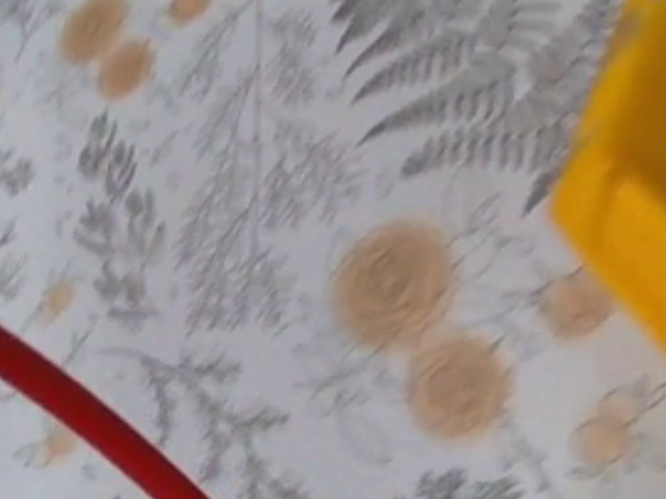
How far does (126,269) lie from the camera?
352mm

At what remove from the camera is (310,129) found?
338mm

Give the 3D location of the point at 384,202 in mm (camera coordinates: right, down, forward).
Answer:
(16, -15, 309)

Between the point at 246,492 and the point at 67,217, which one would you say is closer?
the point at 246,492

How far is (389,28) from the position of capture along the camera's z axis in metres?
0.34

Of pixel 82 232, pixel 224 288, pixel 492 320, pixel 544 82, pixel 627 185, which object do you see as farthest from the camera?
pixel 82 232

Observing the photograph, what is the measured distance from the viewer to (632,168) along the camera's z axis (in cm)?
22.5

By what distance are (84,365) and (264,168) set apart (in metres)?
0.10

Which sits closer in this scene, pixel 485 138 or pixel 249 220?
pixel 485 138

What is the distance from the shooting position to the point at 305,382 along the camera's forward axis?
0.29 meters

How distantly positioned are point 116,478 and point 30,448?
0.144 feet

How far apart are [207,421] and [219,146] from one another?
10.7 centimetres

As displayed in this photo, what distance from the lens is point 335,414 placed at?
11.15 inches

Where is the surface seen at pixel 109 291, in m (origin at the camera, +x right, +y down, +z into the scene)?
(-0.083, 0.015, 0.351)

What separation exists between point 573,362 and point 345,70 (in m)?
0.14

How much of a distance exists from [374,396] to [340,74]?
12.3 cm

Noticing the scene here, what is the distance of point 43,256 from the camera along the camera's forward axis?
378 mm

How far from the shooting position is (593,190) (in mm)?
225

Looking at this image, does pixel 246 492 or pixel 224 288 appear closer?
pixel 246 492

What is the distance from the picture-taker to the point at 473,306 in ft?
0.91

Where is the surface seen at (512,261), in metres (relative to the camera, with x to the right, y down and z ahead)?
(0.051, 0.004, 0.278)

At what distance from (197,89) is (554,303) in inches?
6.97

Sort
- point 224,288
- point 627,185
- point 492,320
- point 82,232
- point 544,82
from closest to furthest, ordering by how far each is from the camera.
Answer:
point 627,185 → point 492,320 → point 544,82 → point 224,288 → point 82,232
